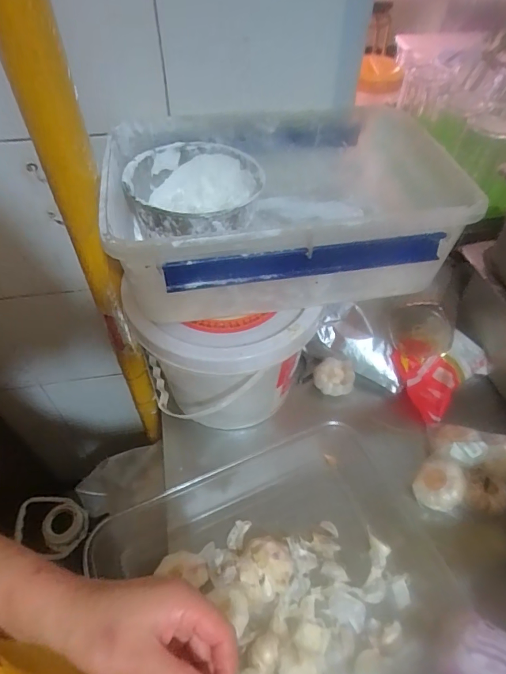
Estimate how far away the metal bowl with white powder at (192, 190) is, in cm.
48.7
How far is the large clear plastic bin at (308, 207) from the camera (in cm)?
47.7
